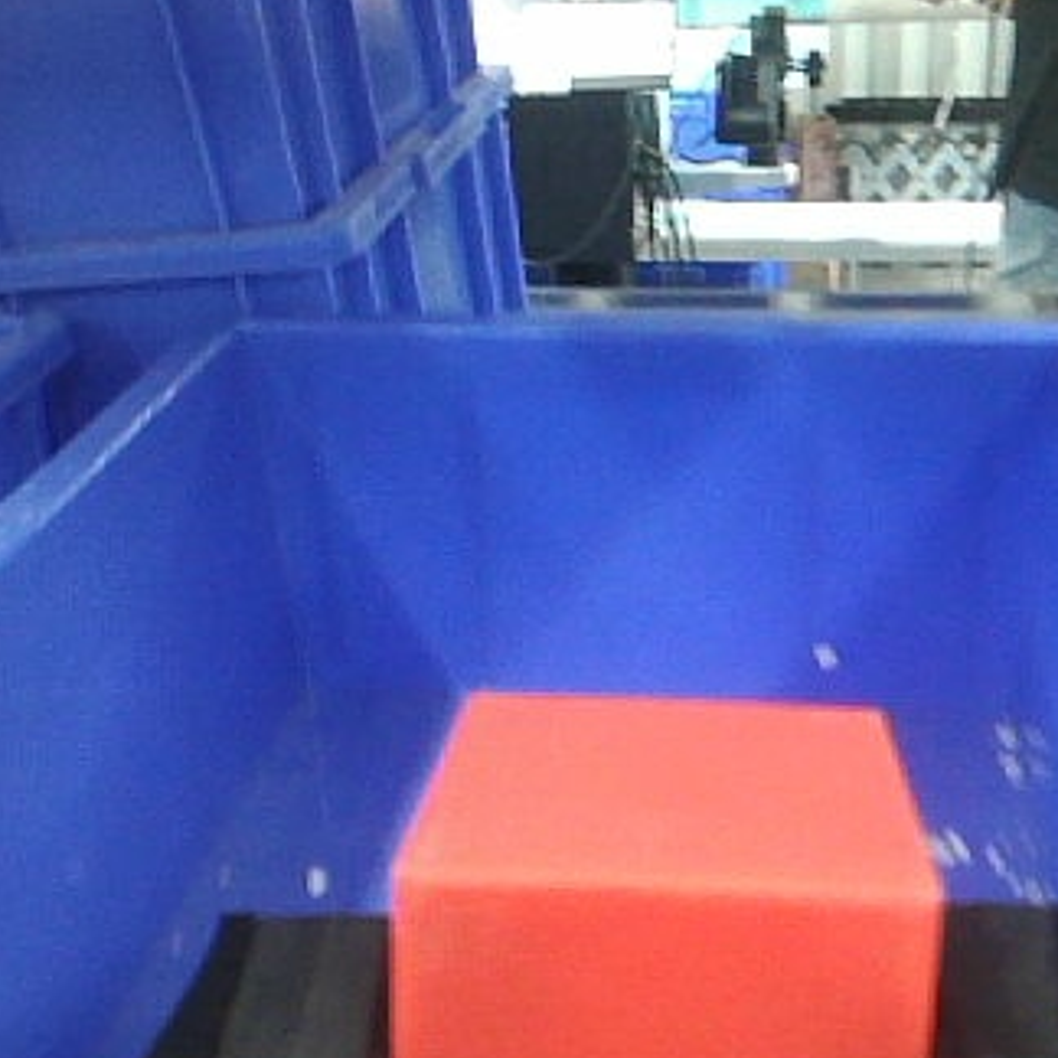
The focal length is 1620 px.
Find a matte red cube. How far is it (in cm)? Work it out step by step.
Position in the image: (671, 906)
Opposite edges: (391, 1003), (929, 1035)
Size in pixels = sqrt((929 - 391)**2 + (1035 - 1003)**2) = 539 px
Physical size ~ 3.5 cm
Distance from the camera = focal length * physical size / size in pixels = 1620 * 3.5 / 539 = 10.5 cm
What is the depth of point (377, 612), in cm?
68.8
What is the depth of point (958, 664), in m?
0.672
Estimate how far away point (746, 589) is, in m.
0.666
